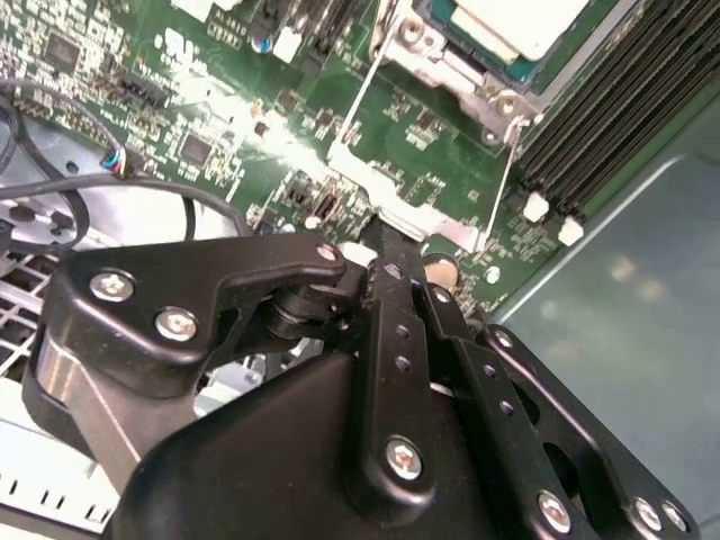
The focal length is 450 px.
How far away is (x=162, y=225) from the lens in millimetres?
224

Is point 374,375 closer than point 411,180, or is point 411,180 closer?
point 374,375

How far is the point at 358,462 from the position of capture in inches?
2.36

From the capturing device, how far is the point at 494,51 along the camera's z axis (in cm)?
16.0

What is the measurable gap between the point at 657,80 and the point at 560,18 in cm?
4.9

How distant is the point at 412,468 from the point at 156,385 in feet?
0.13

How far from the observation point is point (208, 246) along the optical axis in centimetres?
9.3

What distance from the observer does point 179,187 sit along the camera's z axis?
0.19 meters

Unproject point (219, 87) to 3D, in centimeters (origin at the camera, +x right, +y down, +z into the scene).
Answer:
(-5.4, -7.1, 17.5)

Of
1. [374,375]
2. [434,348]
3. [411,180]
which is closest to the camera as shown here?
[374,375]

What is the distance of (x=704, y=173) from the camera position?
16.3 cm

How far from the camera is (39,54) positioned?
0.557ft

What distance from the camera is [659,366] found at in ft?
0.77

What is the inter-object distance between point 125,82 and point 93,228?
93mm

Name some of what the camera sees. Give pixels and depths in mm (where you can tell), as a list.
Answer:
- wire lever [358,96]
- cover [478,92]: 168 mm

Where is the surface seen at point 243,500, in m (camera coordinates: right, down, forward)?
(-0.013, 0.027, 0.052)

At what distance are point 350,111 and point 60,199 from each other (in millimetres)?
152

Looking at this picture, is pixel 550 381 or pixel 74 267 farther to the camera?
pixel 550 381
